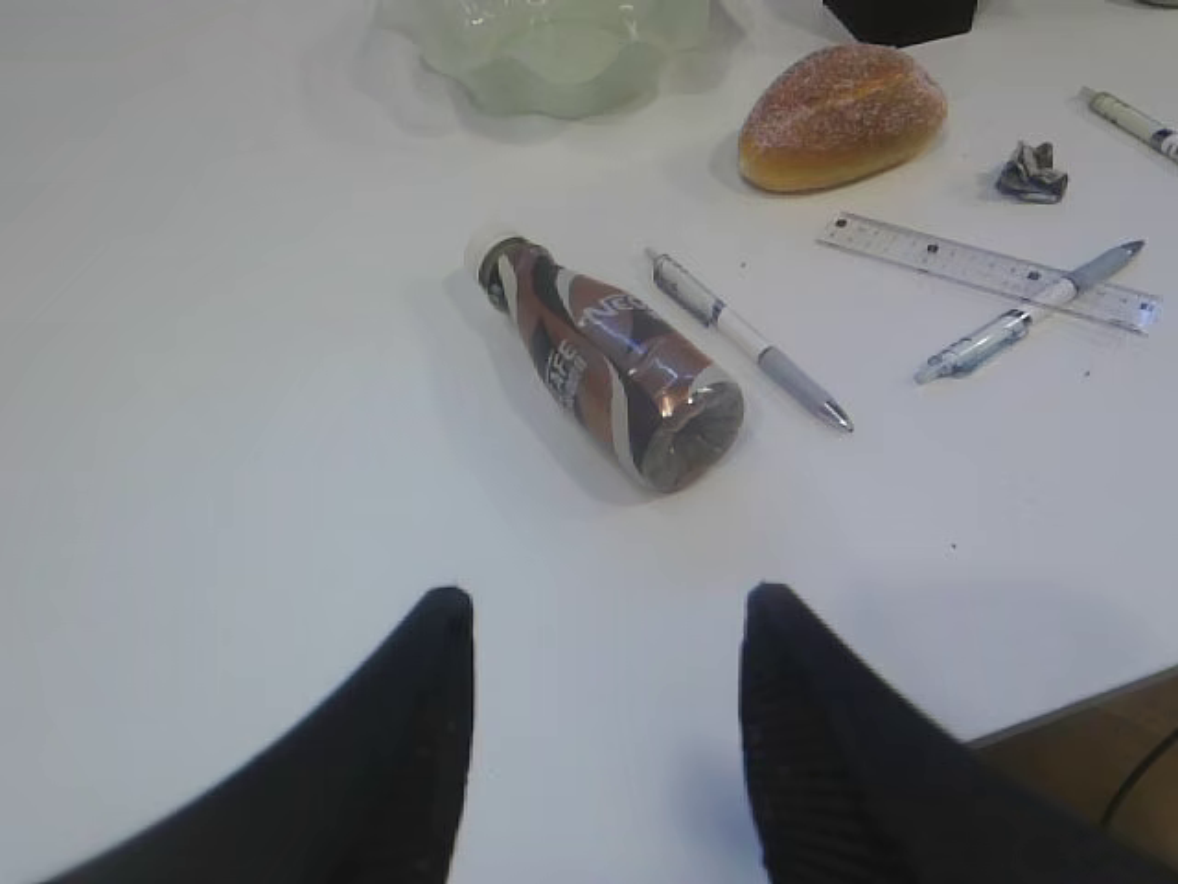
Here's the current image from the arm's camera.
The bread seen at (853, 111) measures 6.9 cm across.
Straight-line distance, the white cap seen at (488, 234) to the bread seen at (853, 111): 19.7 cm.
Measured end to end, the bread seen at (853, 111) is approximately 10.5 cm.
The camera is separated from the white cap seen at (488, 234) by 45.2 cm.
